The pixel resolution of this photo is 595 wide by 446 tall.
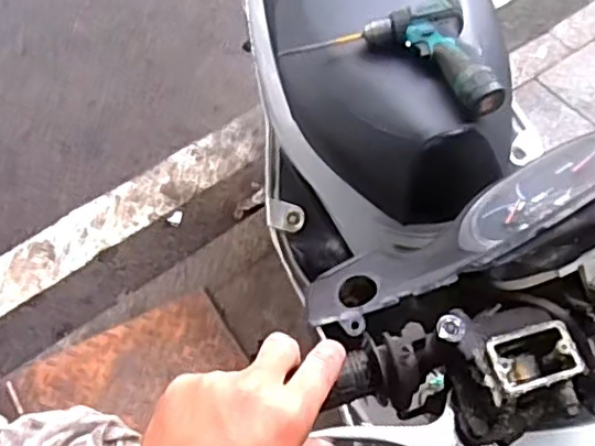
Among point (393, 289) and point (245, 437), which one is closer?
point (245, 437)

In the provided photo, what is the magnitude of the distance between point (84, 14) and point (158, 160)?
558 millimetres

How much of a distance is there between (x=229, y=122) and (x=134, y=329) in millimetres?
665

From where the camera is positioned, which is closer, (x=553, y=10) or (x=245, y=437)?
(x=245, y=437)

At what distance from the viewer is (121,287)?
161.0 centimetres

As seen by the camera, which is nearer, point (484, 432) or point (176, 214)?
point (484, 432)

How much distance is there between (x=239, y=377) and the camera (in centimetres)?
35.6

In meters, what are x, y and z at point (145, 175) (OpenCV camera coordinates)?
(-0.390, -0.125, 1.754)

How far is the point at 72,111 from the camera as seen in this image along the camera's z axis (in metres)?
1.874

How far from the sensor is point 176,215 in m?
1.699

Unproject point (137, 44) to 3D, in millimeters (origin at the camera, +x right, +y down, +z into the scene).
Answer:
(-466, -525, 1957)

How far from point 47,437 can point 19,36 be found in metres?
1.262

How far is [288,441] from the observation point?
0.348 meters

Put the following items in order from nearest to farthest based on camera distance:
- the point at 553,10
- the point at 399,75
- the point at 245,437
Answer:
1. the point at 245,437
2. the point at 399,75
3. the point at 553,10

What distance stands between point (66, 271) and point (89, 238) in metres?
0.094

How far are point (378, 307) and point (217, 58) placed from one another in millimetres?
1608

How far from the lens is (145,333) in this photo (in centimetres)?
143.2

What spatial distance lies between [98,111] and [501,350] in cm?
164.0

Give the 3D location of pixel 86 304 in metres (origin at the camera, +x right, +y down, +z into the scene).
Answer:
(-0.485, 0.187, 1.595)

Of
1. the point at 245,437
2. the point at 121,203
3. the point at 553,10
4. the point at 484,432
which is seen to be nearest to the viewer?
the point at 245,437

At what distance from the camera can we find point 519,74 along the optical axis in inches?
69.28

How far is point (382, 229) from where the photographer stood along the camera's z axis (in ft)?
3.466

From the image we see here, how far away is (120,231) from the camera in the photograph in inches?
66.58
